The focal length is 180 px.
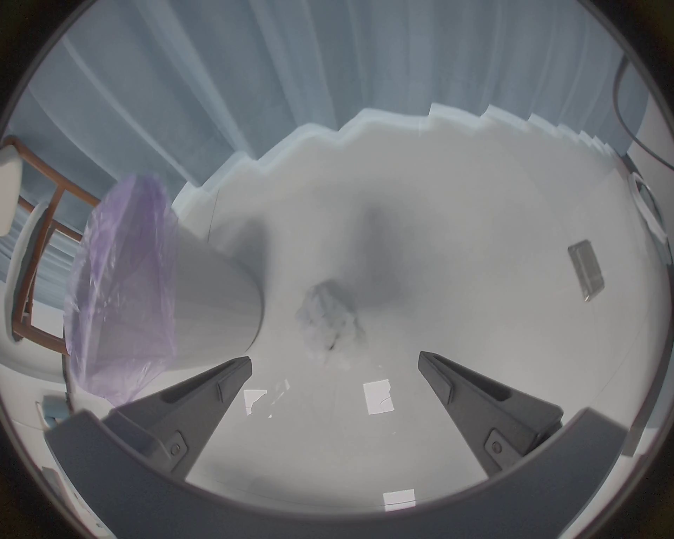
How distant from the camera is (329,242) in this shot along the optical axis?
0.286 m

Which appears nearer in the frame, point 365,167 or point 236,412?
point 236,412

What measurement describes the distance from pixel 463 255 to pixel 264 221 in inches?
13.70

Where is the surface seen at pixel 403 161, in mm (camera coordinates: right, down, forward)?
(127, -204, 300)

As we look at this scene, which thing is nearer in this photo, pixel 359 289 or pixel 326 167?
pixel 359 289

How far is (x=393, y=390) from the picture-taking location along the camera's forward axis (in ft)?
0.650

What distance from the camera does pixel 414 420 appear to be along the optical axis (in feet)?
0.586

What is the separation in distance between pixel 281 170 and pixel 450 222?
0.362 m

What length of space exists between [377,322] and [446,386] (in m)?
0.168

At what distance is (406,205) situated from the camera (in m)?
0.272

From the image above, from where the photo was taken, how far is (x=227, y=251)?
0.337 meters

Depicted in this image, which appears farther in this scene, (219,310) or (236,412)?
(236,412)

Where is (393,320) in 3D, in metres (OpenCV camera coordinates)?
(0.075, 0.067, 0.227)

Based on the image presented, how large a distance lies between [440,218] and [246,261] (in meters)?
0.340

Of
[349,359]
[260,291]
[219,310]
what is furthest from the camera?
[260,291]

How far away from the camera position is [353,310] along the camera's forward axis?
0.244 m

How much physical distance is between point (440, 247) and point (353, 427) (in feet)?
0.905

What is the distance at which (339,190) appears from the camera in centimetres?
31.3

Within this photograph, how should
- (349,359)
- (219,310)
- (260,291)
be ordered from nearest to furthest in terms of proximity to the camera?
(219,310) → (349,359) → (260,291)

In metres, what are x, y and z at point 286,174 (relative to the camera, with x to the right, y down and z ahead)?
(-0.108, -0.208, 0.362)

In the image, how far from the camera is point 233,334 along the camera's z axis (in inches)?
8.39

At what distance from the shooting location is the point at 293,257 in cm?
29.3

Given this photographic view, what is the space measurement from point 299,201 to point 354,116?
0.964 feet
